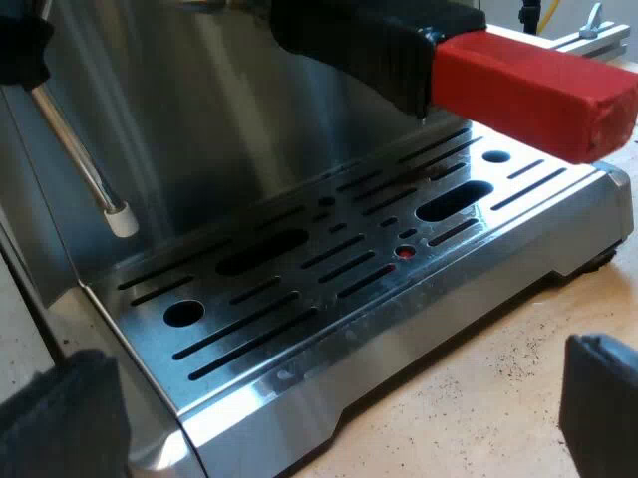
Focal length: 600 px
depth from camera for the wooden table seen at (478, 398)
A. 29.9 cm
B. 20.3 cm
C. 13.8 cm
A. 29.9 cm
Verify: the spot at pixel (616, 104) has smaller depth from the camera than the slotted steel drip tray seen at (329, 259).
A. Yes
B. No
A. Yes
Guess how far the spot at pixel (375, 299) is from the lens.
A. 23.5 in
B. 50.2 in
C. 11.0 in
C. 11.0 in
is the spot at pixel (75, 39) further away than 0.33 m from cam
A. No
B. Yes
A. No
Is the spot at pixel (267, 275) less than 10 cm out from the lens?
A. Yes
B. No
B. No
